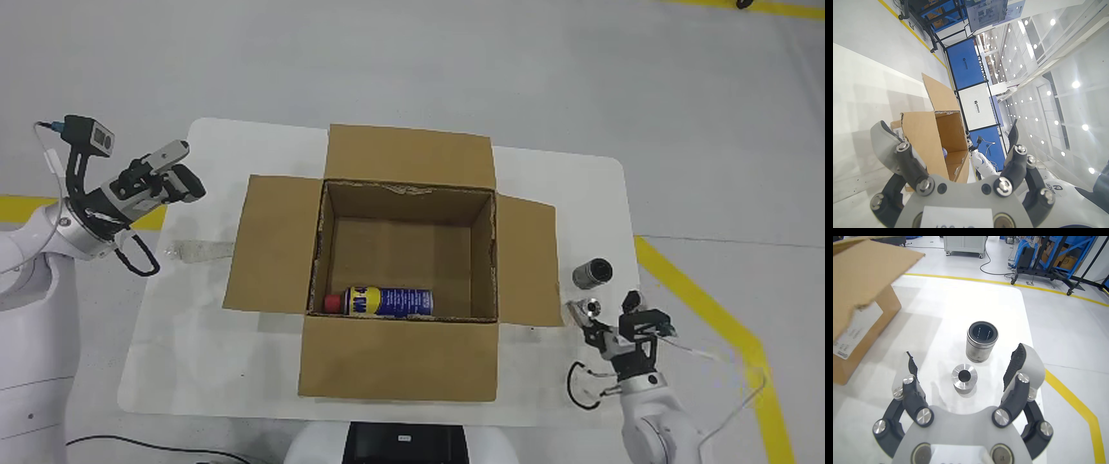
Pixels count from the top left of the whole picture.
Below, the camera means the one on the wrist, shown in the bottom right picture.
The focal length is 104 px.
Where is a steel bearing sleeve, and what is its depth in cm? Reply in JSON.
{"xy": [982, 342], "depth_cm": 15.7}
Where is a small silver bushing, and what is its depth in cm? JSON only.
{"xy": [964, 376], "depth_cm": 15.5}
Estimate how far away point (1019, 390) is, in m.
0.070
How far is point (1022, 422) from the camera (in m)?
0.158
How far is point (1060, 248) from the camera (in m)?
1.439
